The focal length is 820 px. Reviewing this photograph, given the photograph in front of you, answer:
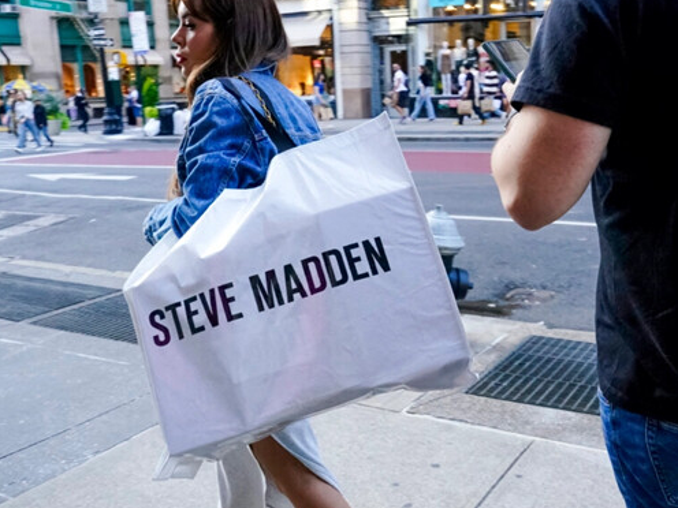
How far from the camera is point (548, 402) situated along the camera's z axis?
3.85m

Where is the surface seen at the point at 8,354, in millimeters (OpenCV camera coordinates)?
(-1961, 597, 4920)

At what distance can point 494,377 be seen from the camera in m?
4.22

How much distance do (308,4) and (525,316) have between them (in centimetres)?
2443

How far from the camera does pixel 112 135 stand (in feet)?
86.5

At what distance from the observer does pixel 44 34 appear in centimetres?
3622

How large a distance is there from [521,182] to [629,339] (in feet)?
1.08

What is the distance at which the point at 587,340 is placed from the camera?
481cm

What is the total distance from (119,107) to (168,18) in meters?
16.7

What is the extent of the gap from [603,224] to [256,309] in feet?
2.40

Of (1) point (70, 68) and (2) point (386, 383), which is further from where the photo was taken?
(1) point (70, 68)

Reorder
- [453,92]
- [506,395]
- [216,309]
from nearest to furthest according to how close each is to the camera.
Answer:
[216,309] → [506,395] → [453,92]

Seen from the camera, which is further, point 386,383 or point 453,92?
point 453,92

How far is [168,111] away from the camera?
79.6 ft

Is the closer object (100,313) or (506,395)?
(506,395)

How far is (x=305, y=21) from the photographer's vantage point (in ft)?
92.6

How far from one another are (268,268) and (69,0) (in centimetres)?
3995

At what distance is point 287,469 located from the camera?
225 cm

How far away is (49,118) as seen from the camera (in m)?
28.8

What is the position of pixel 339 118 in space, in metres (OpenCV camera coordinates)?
(0.03, -4.63, 27.75)

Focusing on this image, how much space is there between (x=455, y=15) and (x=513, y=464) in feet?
77.0

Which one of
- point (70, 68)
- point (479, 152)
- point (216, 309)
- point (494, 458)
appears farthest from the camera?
point (70, 68)

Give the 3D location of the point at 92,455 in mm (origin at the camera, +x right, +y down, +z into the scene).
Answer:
(-1068, 873, 3581)
